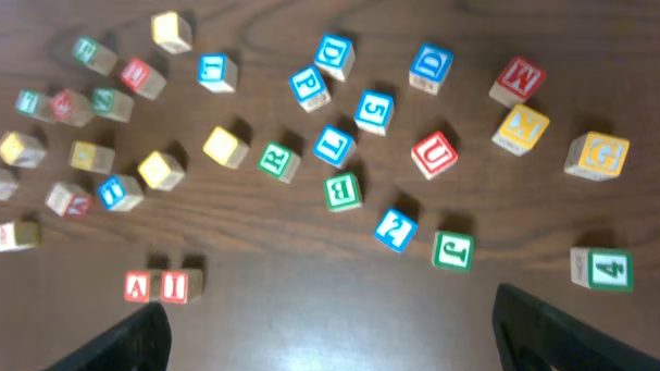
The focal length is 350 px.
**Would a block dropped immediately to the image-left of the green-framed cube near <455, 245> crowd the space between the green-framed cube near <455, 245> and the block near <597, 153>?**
No.

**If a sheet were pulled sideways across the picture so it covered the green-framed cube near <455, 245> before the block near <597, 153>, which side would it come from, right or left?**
Left.

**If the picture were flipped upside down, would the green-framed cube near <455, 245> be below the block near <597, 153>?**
No.

